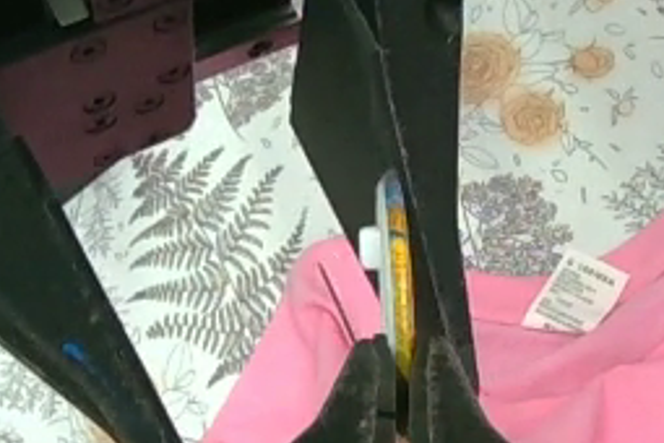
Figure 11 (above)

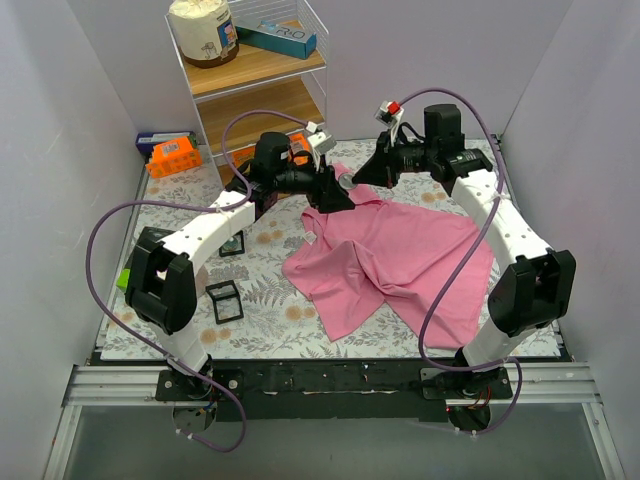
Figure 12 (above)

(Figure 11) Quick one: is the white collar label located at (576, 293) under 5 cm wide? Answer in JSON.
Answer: {"result": true}
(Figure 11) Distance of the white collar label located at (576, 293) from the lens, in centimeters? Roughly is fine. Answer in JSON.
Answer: {"result_cm": 44}
